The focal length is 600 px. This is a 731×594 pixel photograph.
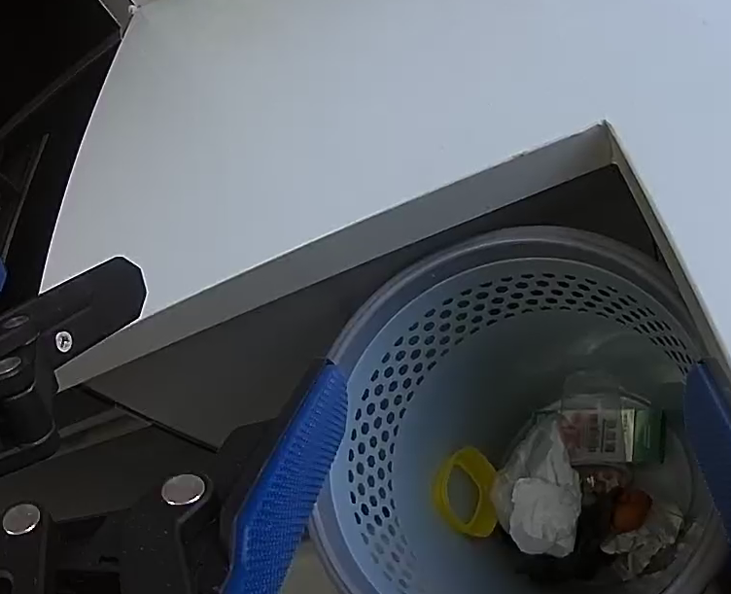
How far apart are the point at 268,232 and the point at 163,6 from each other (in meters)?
0.533

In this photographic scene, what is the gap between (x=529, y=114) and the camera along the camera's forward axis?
31.7cm

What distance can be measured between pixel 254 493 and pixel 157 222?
1.294 ft

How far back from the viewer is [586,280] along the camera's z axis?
1.182 ft

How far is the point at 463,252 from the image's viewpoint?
370 mm

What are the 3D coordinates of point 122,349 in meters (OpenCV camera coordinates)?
(-0.186, 0.042, 0.427)

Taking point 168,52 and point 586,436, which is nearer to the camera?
point 586,436

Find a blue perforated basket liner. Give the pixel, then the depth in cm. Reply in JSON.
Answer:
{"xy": [415, 345], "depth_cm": 42.3}

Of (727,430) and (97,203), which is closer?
(727,430)

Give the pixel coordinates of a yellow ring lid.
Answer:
[468, 492]

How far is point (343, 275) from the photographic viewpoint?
0.391 meters

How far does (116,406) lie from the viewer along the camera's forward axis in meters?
0.550

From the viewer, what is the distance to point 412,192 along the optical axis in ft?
1.085

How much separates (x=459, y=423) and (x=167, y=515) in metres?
0.441

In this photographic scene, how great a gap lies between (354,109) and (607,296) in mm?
210

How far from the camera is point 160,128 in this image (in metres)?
0.520

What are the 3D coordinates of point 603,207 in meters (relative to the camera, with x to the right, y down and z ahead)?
(0.148, -0.056, 0.350)

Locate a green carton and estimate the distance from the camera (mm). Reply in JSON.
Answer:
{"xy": [614, 429], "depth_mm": 496}

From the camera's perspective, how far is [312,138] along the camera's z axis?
0.398m
